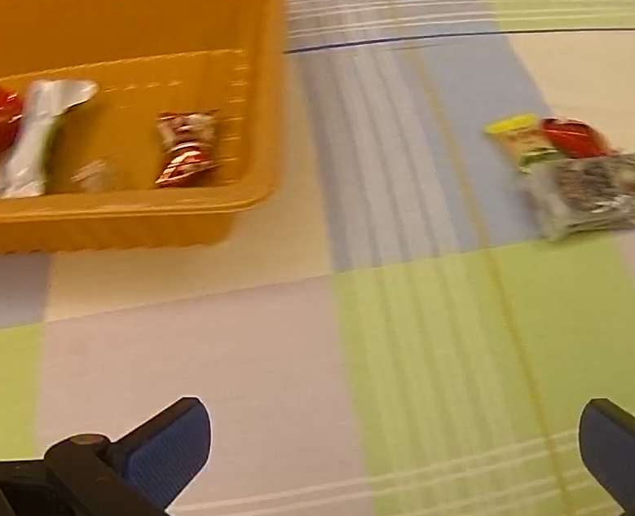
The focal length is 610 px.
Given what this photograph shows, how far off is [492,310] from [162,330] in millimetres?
155

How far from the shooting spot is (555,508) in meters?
0.221

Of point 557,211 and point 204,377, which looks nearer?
point 204,377

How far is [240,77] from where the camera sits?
0.374 metres

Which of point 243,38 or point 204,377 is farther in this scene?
point 243,38

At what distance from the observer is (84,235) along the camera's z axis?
0.279m

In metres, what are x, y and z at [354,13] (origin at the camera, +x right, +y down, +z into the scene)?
(0.024, -0.176, 0.413)

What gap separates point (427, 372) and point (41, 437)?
17.9 cm

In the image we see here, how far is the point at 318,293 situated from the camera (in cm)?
28.7

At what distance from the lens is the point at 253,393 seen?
260 mm

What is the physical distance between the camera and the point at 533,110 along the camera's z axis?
0.352 meters

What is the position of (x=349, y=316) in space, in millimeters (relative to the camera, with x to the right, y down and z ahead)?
(14, 27, 279)

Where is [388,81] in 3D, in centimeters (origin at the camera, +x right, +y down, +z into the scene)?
(4.3, -11.1, 37.0)

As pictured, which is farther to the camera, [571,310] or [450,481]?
[571,310]

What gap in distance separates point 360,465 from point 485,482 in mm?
52

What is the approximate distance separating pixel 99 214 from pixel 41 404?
0.097 m

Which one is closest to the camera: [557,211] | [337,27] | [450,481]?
[450,481]

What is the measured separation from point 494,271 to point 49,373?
22.2cm

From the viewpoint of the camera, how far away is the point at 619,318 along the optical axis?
0.269 m

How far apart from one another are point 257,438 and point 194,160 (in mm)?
151

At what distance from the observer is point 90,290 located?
11.55 inches

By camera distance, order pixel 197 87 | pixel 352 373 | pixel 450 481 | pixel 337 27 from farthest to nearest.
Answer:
pixel 337 27 → pixel 197 87 → pixel 352 373 → pixel 450 481

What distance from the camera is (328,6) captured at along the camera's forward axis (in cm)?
41.8
